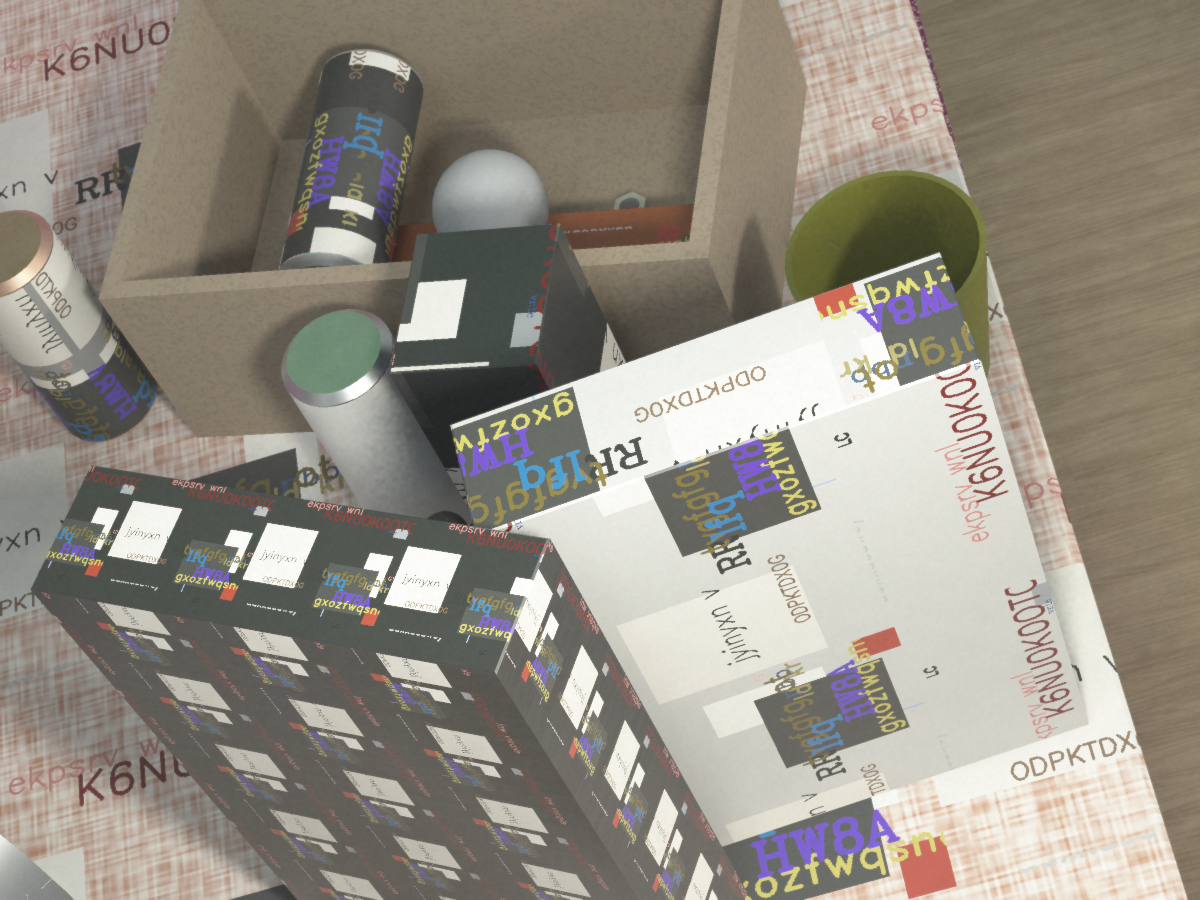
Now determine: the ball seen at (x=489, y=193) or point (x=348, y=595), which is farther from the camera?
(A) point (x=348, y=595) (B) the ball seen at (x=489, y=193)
B
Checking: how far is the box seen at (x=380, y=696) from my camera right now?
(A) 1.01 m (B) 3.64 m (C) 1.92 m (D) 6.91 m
A
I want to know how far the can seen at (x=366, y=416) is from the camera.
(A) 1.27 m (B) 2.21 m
A
